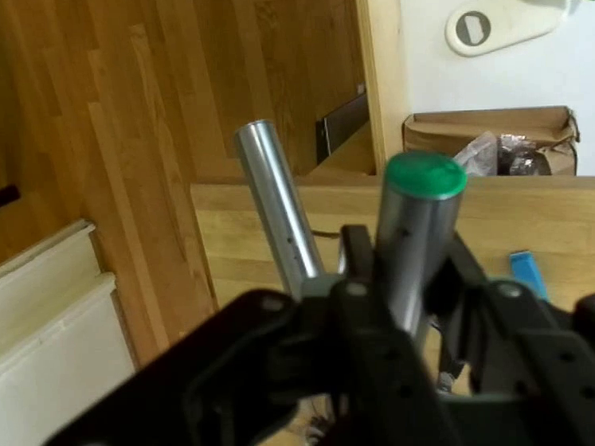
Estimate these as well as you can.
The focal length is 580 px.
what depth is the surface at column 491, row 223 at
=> 40 cm
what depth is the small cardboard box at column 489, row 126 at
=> 56 cm
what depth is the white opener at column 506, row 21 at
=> 52 cm
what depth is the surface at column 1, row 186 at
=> 213 cm
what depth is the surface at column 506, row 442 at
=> 9 cm
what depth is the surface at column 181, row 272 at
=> 189 cm
